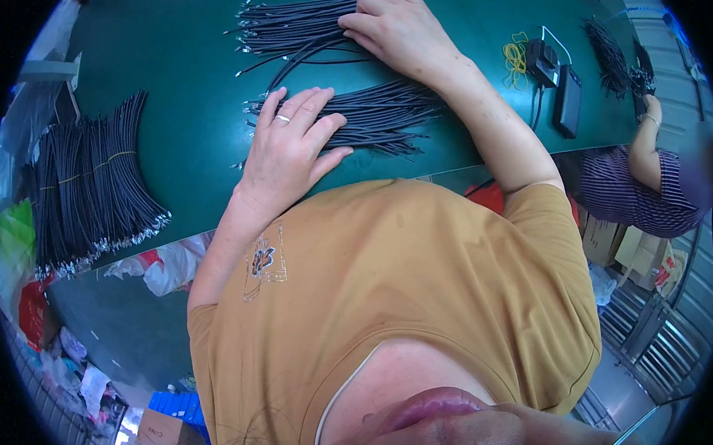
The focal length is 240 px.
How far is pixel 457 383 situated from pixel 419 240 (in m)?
0.120

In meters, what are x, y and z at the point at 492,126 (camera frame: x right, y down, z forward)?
(0.160, -0.115, 0.240)

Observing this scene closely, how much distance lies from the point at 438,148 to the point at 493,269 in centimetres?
21.2

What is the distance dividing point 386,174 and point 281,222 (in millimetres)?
155

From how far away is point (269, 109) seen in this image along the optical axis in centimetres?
24.1

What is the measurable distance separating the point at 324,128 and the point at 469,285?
0.204 m

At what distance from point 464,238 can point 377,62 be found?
0.242 meters

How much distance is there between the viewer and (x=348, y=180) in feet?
1.031

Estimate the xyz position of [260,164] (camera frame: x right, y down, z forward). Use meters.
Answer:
(-0.105, -0.063, 0.245)

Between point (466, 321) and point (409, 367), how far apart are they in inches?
1.99

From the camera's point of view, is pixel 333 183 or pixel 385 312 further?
pixel 333 183

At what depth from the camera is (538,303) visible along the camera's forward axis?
142mm

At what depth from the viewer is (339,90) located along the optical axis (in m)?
0.272

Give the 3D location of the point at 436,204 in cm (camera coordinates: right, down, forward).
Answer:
(7.6, -1.7, 22.2)

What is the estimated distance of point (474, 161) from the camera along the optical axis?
34.4cm

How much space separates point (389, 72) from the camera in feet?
0.887

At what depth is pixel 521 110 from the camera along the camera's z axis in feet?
1.034

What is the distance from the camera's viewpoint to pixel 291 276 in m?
0.205

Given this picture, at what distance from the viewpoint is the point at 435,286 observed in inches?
6.80
